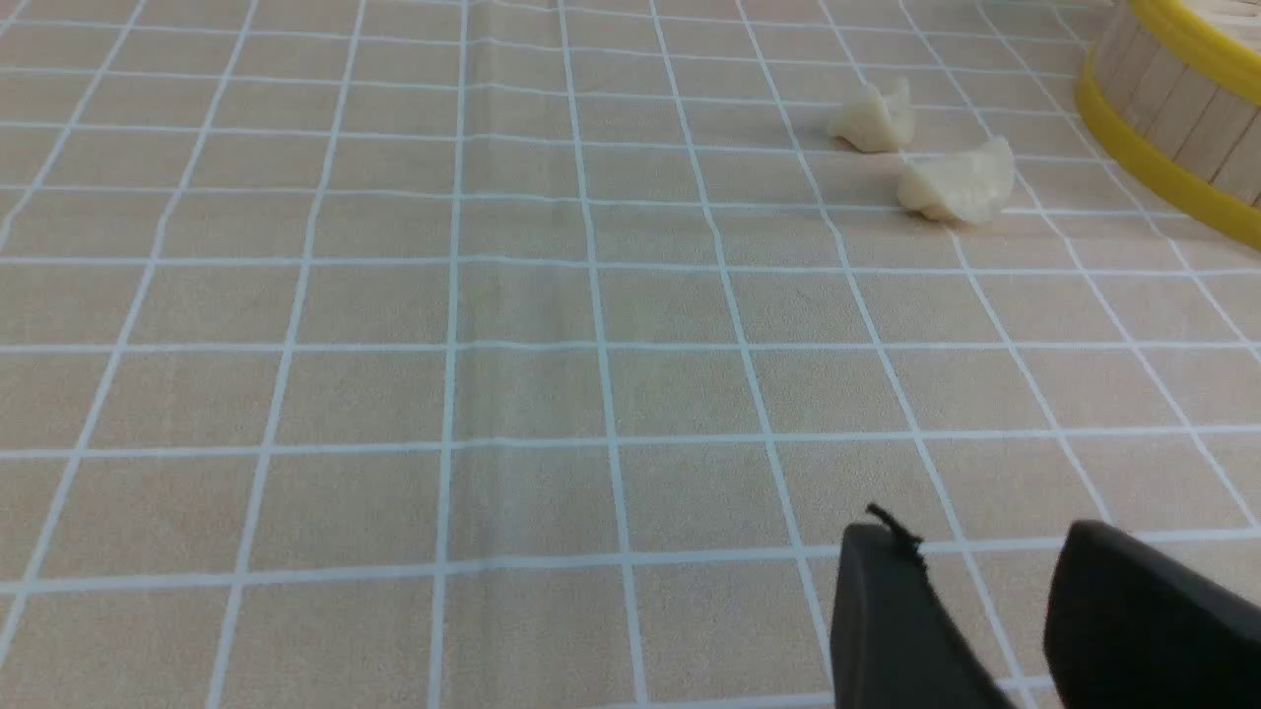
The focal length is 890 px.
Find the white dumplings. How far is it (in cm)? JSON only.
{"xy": [873, 118], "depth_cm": 38.9}
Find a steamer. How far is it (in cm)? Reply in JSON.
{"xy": [1171, 108], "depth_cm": 38.0}
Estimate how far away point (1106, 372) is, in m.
0.307
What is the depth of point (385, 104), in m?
0.372
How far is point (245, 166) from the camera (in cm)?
33.1
